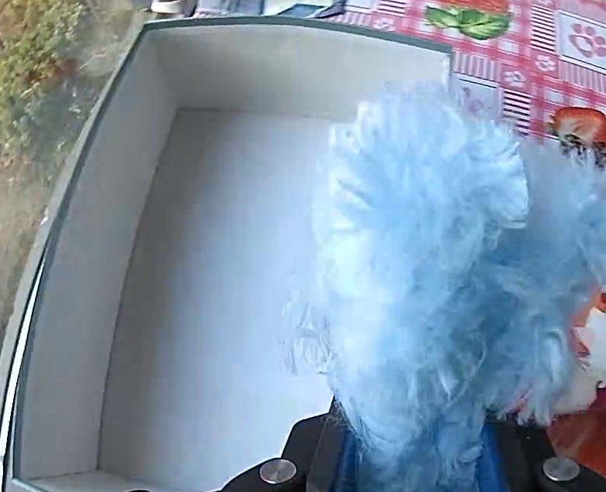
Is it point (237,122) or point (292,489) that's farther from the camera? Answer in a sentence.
I think point (237,122).

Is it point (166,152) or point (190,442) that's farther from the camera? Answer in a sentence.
I think point (166,152).

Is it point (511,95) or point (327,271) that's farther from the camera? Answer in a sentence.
I think point (511,95).

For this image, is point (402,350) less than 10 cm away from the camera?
Yes

